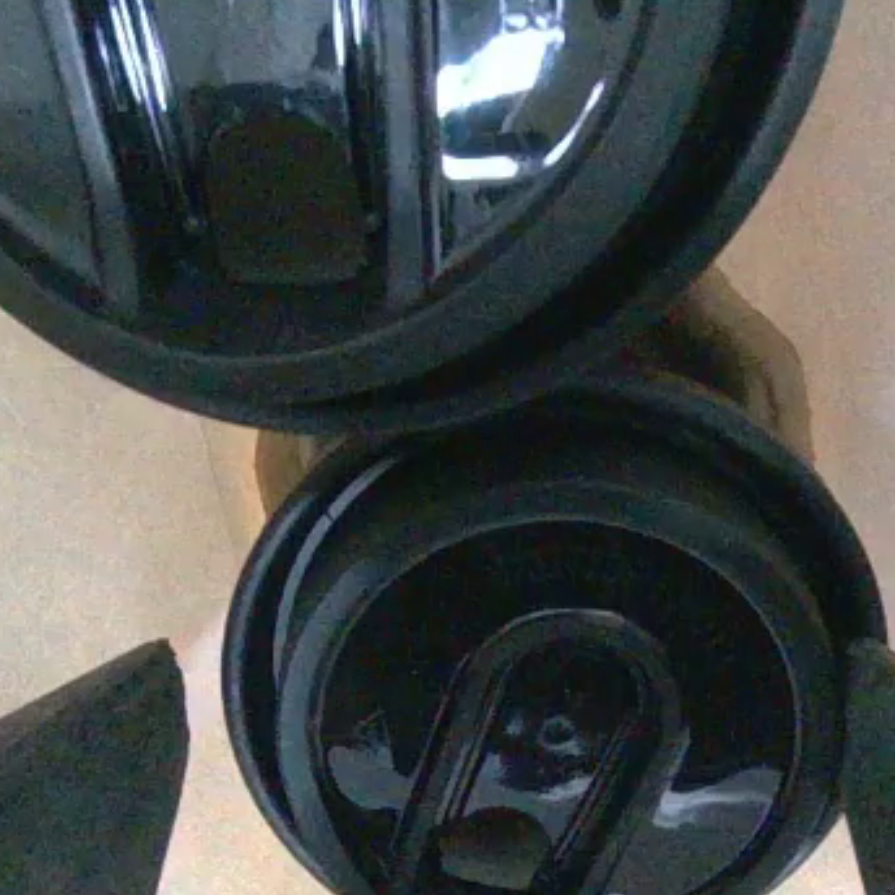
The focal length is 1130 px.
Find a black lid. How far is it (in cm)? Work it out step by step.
Location: (560, 591)
Edges: (245, 775), (875, 605)
Size in pixels = sqrt((875 - 245)^2 + (775 - 605)^2) = 653 px
Real size ≈ 8.2 cm
Distance from the camera = focal length * real size / size in pixels = 1130 * 8.2 / 653 = 14.2 cm
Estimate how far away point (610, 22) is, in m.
0.096
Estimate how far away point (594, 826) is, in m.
0.145
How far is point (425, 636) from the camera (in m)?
0.135
